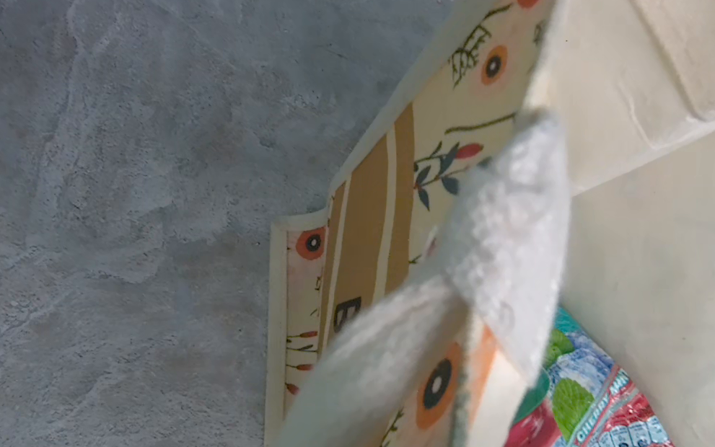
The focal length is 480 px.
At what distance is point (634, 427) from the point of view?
0.673 feet

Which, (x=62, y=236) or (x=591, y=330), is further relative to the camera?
(x=62, y=236)

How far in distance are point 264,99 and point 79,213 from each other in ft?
0.48

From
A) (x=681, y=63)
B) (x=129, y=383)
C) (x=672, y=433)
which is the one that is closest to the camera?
(x=681, y=63)

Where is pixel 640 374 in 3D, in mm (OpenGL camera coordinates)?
(140, -69, -215)

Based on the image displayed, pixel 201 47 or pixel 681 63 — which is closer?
pixel 681 63

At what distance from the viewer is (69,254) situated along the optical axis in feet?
1.06

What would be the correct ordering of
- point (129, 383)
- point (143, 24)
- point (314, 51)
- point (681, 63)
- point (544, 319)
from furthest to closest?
point (314, 51) → point (143, 24) → point (129, 383) → point (681, 63) → point (544, 319)

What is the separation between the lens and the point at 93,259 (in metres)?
0.33

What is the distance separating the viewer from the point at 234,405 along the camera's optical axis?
1.010 ft

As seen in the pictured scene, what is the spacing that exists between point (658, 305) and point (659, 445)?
0.219 ft

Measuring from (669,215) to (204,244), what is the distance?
10.94 inches

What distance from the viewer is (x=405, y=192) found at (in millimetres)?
167

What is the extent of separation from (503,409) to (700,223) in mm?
155

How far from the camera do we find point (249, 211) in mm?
361

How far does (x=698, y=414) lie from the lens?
200 mm

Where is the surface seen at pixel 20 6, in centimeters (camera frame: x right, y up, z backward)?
(-21.6, 12.9, -38.1)

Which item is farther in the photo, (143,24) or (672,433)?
(143,24)

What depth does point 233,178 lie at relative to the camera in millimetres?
368

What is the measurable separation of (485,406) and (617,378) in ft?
0.58

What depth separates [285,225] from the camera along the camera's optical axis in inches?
14.26

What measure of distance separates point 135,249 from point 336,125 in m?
0.17

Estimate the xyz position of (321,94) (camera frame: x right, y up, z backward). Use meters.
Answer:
(-0.025, 0.093, -0.414)
